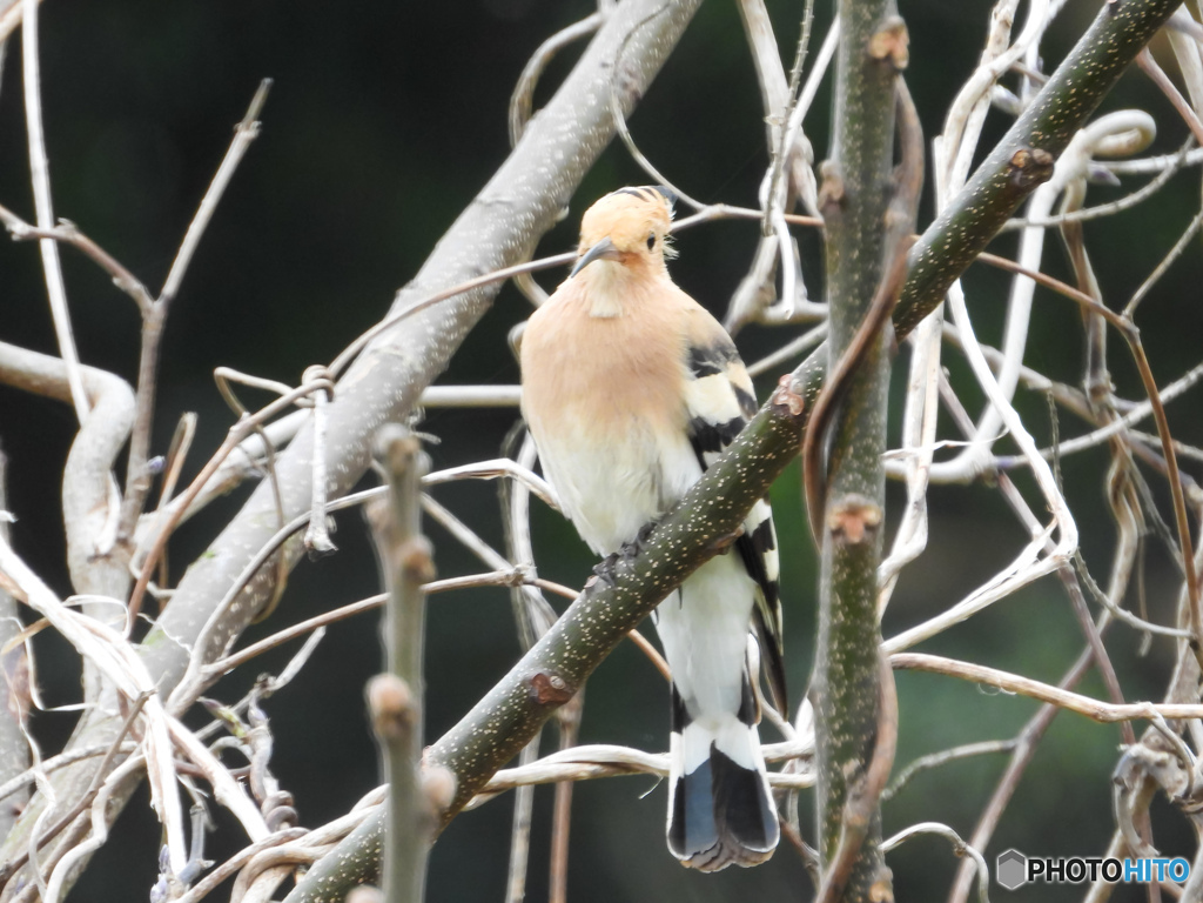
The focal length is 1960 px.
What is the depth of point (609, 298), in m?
0.683
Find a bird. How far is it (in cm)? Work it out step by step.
Location: (631, 469)
Endpoints: (597, 205), (751, 864)
Size in the image = √((751 − 597)² + (864 − 205)²) = 677 px
True size ≈ 23.5 cm
Depth = focal length × true size / size in the image = 1960 × 23.5 / 677 = 68.0 cm
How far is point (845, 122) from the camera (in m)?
0.395
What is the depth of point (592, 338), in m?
0.677
